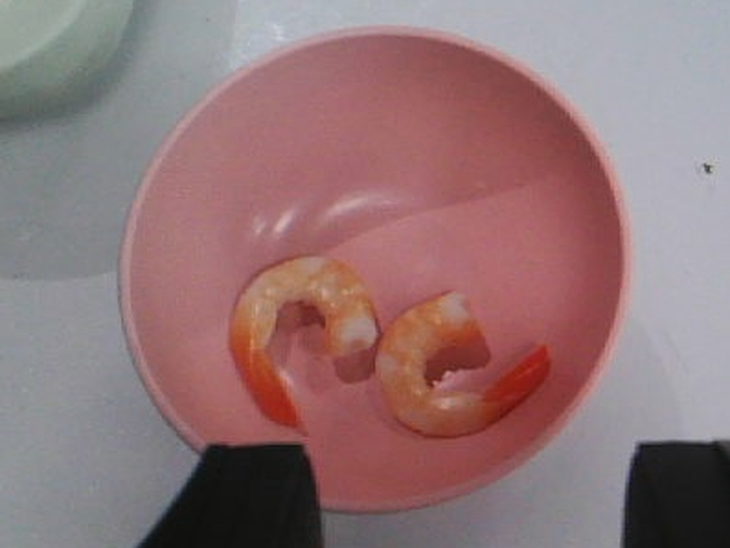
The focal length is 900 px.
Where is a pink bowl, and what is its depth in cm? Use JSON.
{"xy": [409, 155], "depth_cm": 28.4}
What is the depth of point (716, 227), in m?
0.291
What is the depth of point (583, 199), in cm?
24.8
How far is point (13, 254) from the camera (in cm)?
30.2
